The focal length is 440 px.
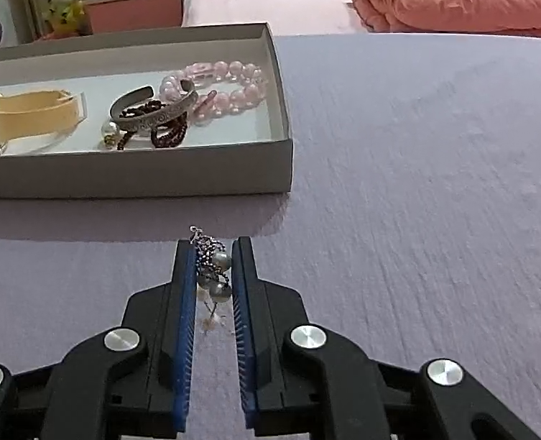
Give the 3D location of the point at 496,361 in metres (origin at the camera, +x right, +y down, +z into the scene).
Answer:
(0.098, 0.064, 0.168)

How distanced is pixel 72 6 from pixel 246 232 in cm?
206.4

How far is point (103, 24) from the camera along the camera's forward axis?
5.816 ft

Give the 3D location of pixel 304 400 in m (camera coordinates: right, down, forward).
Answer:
(0.006, 0.030, 0.071)

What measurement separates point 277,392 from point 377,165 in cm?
21.8

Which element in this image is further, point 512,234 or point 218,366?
point 512,234

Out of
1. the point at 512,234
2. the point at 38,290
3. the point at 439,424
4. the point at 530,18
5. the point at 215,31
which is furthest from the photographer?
the point at 530,18

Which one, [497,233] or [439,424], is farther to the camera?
[497,233]

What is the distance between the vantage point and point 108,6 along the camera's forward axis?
5.621ft

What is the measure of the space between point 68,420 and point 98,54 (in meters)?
0.40

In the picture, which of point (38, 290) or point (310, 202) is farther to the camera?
point (310, 202)

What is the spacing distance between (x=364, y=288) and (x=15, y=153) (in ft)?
0.83

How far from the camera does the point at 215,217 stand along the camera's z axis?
0.24 m

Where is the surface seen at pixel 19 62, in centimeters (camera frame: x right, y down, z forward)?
(-25.3, -15.3, 37.5)

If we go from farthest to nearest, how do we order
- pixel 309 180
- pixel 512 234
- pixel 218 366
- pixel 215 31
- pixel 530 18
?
pixel 530 18 → pixel 215 31 → pixel 309 180 → pixel 512 234 → pixel 218 366

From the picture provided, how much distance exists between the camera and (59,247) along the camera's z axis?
0.717 ft

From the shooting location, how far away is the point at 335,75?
0.37 m

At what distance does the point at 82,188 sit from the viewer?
239 mm

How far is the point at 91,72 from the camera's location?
1.234 ft

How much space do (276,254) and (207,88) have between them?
0.18m

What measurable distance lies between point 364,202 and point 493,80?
8.78 inches

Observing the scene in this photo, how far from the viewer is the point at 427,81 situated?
0.36 meters

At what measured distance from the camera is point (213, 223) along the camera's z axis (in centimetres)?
23.5
